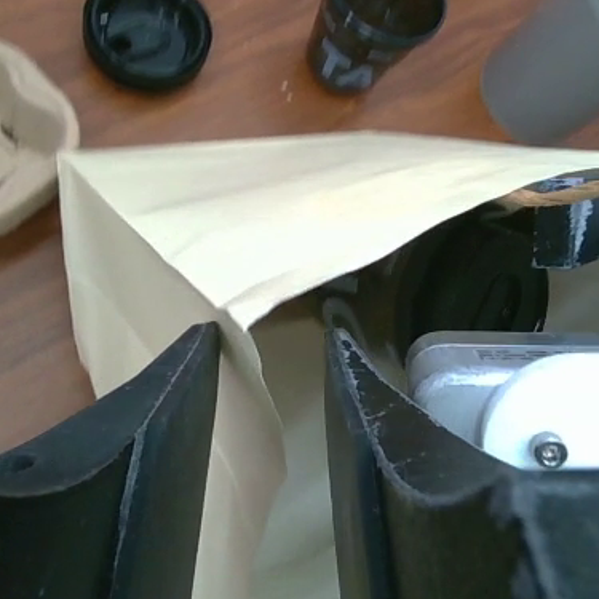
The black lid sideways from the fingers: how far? Roughly 10 cm to the left.
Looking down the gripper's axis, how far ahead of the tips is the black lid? 33 cm.
